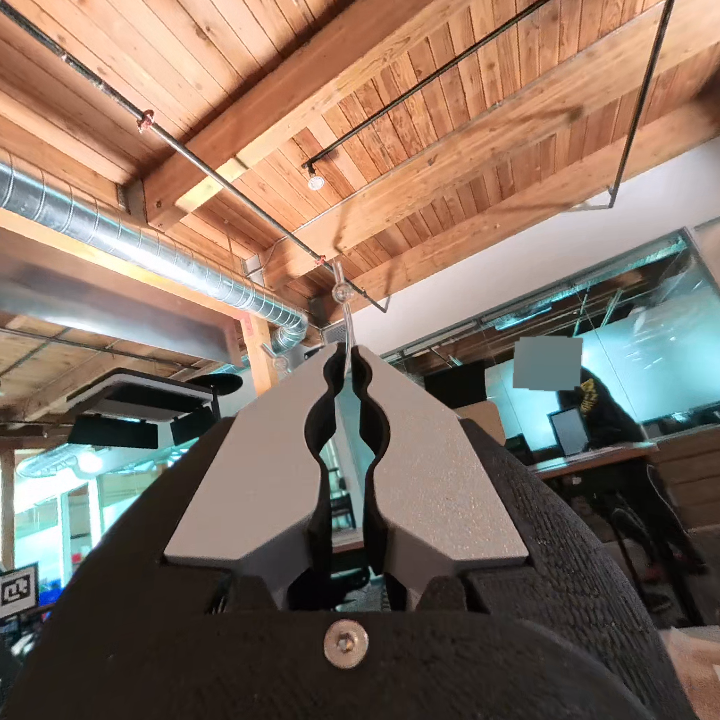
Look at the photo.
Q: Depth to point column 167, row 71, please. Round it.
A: 219 cm
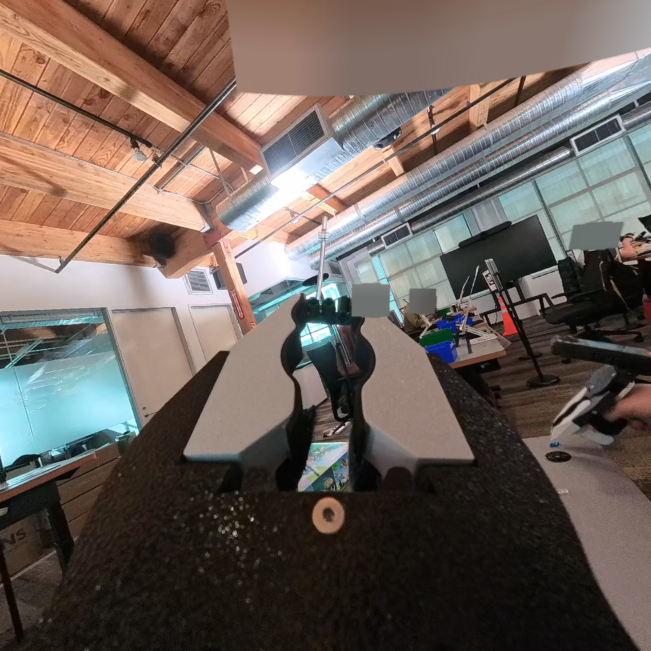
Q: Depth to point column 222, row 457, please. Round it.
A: 6 cm
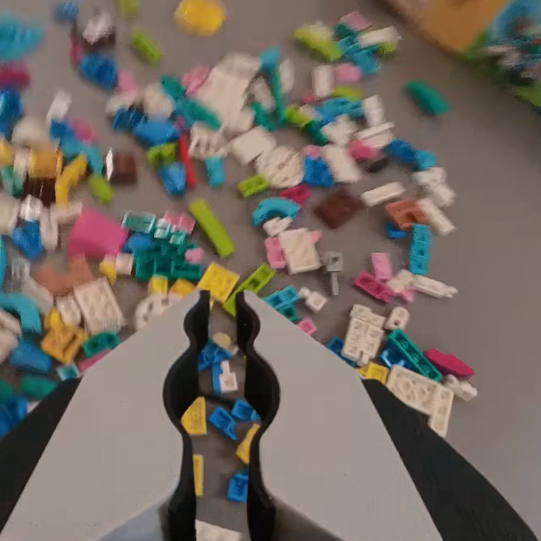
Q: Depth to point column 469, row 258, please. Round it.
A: 27 cm
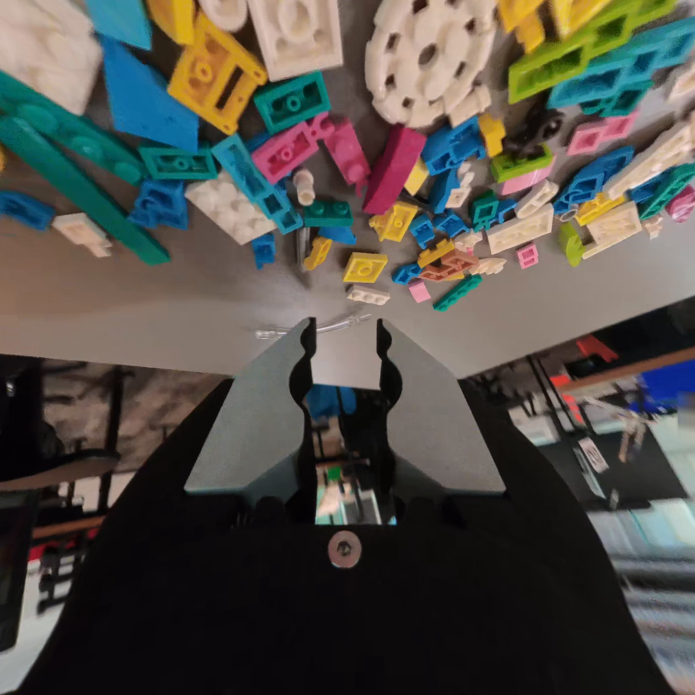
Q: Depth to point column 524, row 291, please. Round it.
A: 19 cm
